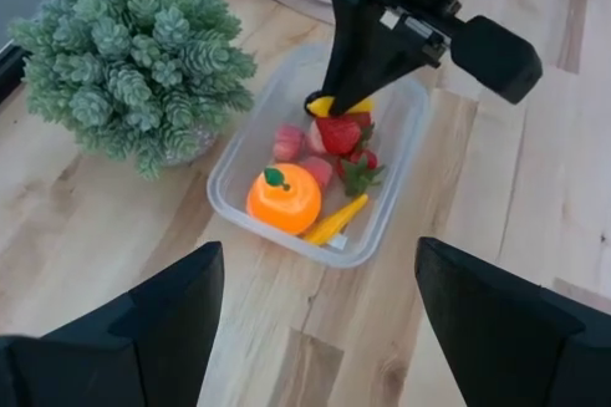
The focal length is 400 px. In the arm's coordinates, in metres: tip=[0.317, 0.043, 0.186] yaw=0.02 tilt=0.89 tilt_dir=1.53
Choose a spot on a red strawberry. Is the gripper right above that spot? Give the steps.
Red strawberry: pixel (340, 128)
Where the gripper would land: (278, 359)
Offset right in the image: about 0.044 m
Offset up in the image: about 0.156 m
Image right, in the arm's axes = (cos(yaw), sin(yaw)) = (cos(0.02), sin(0.02)) = (1.000, 0.020)
Image up, in the arm's axes = (-sin(yaw), cos(yaw)) = (-0.020, 1.000)
Move = offset right * image right + offset up * image up = 0.044 * (1.000, 0.020) + 0.156 * (-0.020, 1.000) = (0.041, 0.157) m
Goal = tip + move = (0.317, 0.043) + (0.041, 0.157) = (0.358, 0.200) m
Distance to move = sqrt(0.041^2 + 0.157^2) = 0.162 m
Lined up (within 0.02 m)? 0.162 >= 0.02, so no
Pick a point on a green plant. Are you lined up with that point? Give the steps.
Green plant: pixel (137, 70)
Where the gripper would land: (278, 359)
Offset right in the image: about -0.091 m
Offset up in the image: about 0.143 m
Image right, in the arm's axes = (cos(yaw), sin(yaw)) = (cos(0.02), sin(0.02)) = (1.000, 0.020)
Image up, in the arm's axes = (-sin(yaw), cos(yaw)) = (-0.020, 1.000)
Move = offset right * image right + offset up * image up = -0.091 * (1.000, 0.020) + 0.143 * (-0.020, 1.000) = (-0.094, 0.141) m
Goal = tip + move = (0.317, 0.043) + (-0.094, 0.141) = (0.223, 0.184) m
Distance to move = sqrt((-0.094)^2 + 0.141^2) = 0.169 m
Lined up (within 0.02 m)? 0.169 >= 0.02, so no
